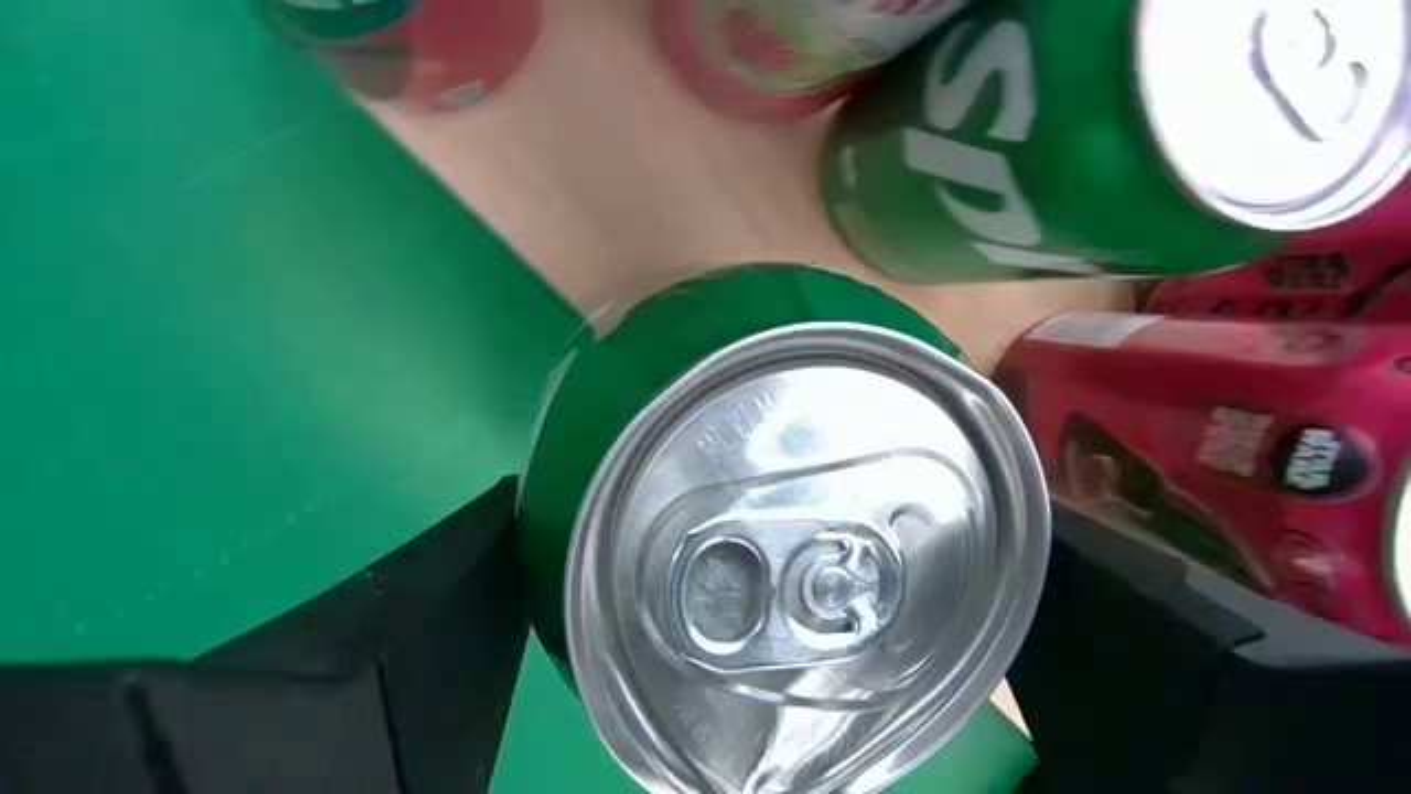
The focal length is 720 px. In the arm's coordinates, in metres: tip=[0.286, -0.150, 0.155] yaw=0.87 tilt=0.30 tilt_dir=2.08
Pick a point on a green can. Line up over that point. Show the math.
Green can: at (805, 550)
Where the gripper would land: (771, 512)
Gap right in the image ≈ -0.004 m
Gap up in the image ≈ 0.006 m (measured in the arm's xy plane; from this camera angle, the point appears below the landing spot)
Image right, in the arm's axes = (cos(yaw), sin(yaw)) = (cos(0.87), sin(0.87)) = (0.645, 0.764)
Image up, in the arm's axes = (-sin(yaw), cos(yaw)) = (-0.764, 0.645)
Move = gap right × image right + gap up × image up = -0.004 × (0.645, 0.764) + 0.006 × (-0.764, 0.645) = (-0.007, 0.001) m
New position = tip + move = (0.286, -0.150) + (-0.007, 0.001) = (0.279, -0.149) m
Length of the move = √((-0.007)² + 0.001²) = 0.007 m
Lined up before the move (within 0.02 m)? 0.007 < 0.02, so yes
